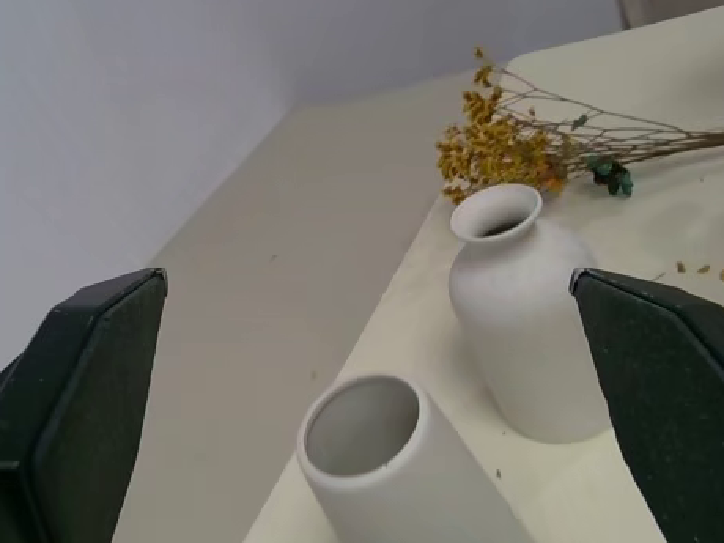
The point at [192, 41] lies at roughly 85.0 cm from the camera.
Looking through the camera, the point at [115, 302] is about 8.0 cm away.
From where the picture was taken, the point at [14, 276] is about 63.5 cm away.
When the point at [518, 477] and the point at [631, 394] are compared by distance to the camera, the closer is the point at [631, 394].
Measured from the camera, the farther of the point at [18, 257] and the point at [277, 490] is the point at [18, 257].
